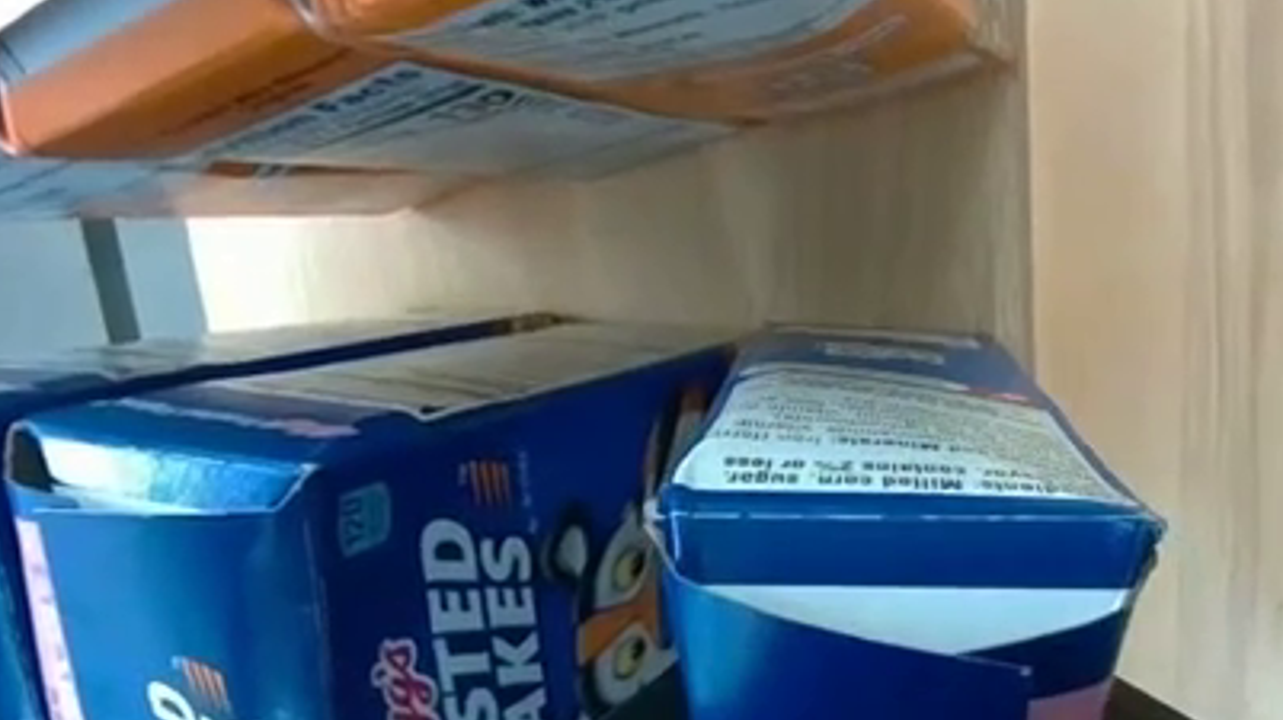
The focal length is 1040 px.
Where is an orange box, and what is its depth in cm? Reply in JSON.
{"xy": [145, 56], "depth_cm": 8.8}
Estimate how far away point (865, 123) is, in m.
0.182
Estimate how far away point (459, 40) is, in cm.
9.1
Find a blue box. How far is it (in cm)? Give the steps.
Pixel: (907, 539)
Edges: (692, 707), (1102, 707)
Apparent span = 1102 − 692 = 410 px
Physical span ≈ 3.1 cm
Depth = focal length × physical span ÷ apparent span = 1040 × 3.1 ÷ 410 = 7.9 cm
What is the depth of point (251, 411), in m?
0.109
